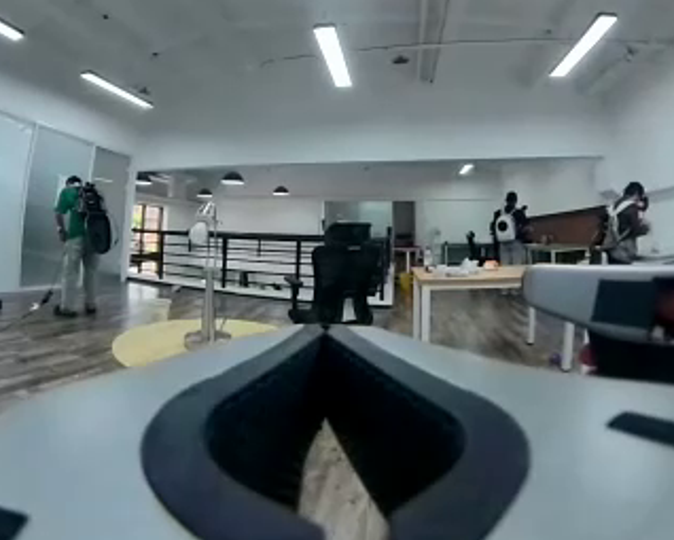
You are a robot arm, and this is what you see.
Query: Give the depth of the surface at (x=403, y=303) relative to the camera.
Result: 5.19 m
Query: Which one is more in the foreground, the surface at (x=160, y=238) or the surface at (x=251, y=104)?
Result: the surface at (x=251, y=104)
Query: From where this photo was taken, how far away is the surface at (x=458, y=322)?
Result: 4.03 m
Query: Along the viewing direction, how far away is the surface at (x=335, y=98)?
Result: 4.55 m
Query: Estimate, in the real 3D scene, the distance from the surface at (x=251, y=104) to the surface at (x=420, y=102).
Result: 2.87 m
Query: What's the distance from my viewpoint to the surface at (x=420, y=102)?
Result: 4.35 m
Query: How far is the surface at (x=335, y=98) to the surface at (x=331, y=149)?
Result: 0.86 m
